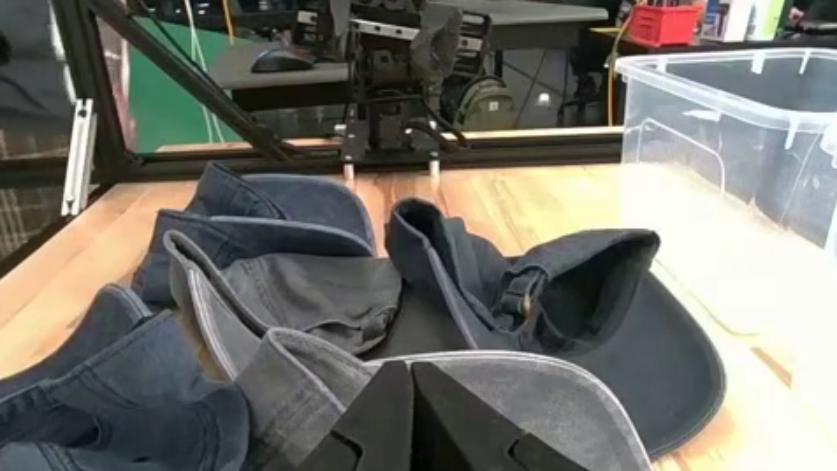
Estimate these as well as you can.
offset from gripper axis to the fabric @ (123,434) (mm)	left by 129 and down by 113
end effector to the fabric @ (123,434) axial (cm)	14.1
